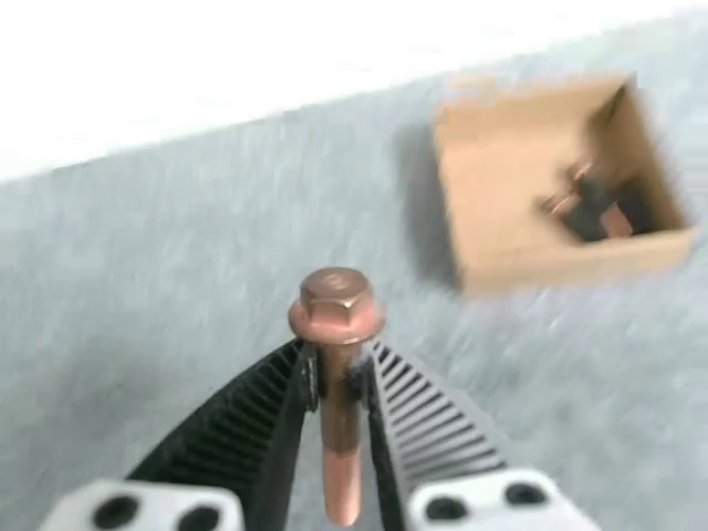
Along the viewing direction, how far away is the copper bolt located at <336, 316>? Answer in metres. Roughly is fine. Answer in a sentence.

The copper bolt located at <336, 316> has a depth from the camera of 0.12 m.

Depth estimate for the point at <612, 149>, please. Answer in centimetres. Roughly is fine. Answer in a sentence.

The point at <612, 149> lies at roughly 42 cm from the camera.

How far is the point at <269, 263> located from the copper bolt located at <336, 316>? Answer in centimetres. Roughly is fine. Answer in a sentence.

Measured point to point, the point at <269, 263> and the copper bolt located at <336, 316> are 32 cm apart.

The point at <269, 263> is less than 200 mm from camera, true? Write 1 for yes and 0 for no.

0

